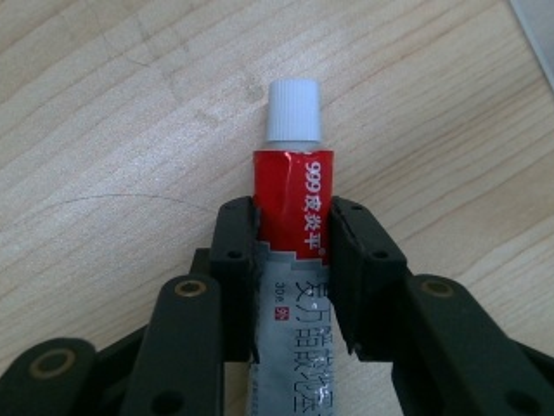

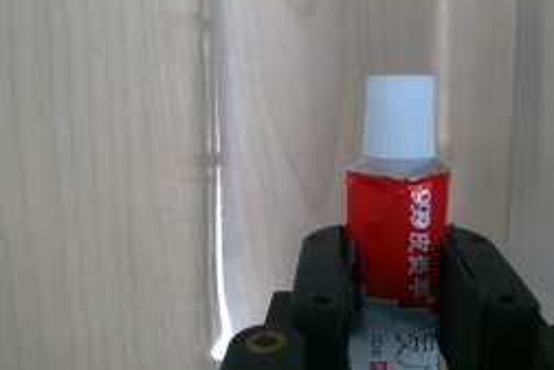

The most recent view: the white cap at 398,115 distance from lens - 9.1 cm
